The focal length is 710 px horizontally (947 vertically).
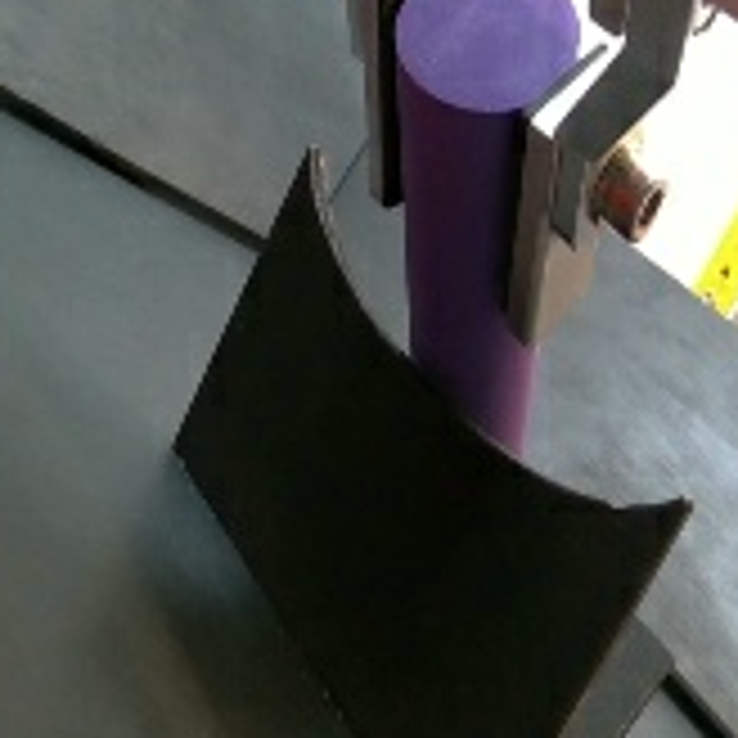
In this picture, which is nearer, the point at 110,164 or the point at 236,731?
the point at 236,731

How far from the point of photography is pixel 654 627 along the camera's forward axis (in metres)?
0.337

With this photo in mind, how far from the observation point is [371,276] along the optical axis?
49.0cm

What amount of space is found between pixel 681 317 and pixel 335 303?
0.355m

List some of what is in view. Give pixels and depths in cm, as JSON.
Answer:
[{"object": "purple cylinder", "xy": [461, 200], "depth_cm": 12.3}, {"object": "dark fixture", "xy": [407, 582], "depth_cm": 15.7}]

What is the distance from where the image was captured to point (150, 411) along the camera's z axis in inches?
8.41

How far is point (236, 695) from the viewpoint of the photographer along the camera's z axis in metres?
0.145

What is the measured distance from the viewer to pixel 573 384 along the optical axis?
1.400 ft

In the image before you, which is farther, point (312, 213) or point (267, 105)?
point (267, 105)

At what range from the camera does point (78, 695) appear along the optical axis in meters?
0.121

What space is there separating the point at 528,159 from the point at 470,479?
0.060 meters

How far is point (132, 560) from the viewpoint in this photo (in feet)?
0.513

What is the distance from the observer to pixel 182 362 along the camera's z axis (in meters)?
0.257

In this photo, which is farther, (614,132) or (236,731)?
(236,731)

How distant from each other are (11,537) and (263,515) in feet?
0.200

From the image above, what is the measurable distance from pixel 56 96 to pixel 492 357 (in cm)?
29.5

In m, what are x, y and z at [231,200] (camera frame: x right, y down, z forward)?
(-0.085, -0.080, 0.453)

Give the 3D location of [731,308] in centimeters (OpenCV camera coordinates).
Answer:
(27.7, -3.5, 51.6)
